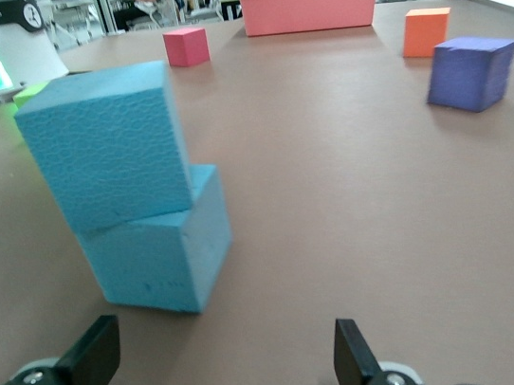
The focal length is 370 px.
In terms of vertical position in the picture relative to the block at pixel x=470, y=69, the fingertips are further down.
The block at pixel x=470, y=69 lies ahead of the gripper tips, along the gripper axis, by 0.22 metres.
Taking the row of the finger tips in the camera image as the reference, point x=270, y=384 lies below it.
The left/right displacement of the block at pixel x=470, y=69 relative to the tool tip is 0.23 metres to the right.
